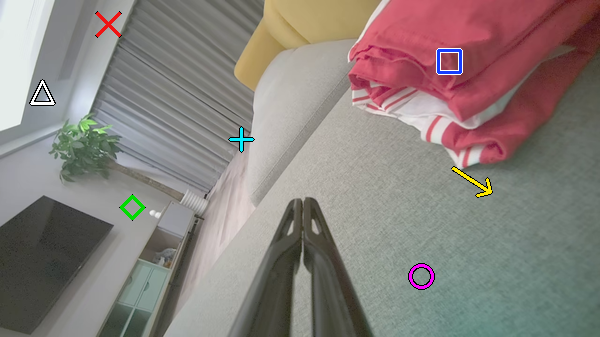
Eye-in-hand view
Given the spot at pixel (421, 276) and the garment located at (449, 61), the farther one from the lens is the spot at pixel (421, 276).
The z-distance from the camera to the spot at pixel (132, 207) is 2.9 m.
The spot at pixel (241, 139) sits 3.7 m from the camera.
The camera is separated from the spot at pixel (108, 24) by 2.7 m.
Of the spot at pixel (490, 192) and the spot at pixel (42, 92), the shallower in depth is the spot at pixel (490, 192).
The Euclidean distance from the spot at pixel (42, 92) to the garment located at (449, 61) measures 4.1 m.
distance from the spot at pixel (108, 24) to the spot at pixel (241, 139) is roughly 2.1 m
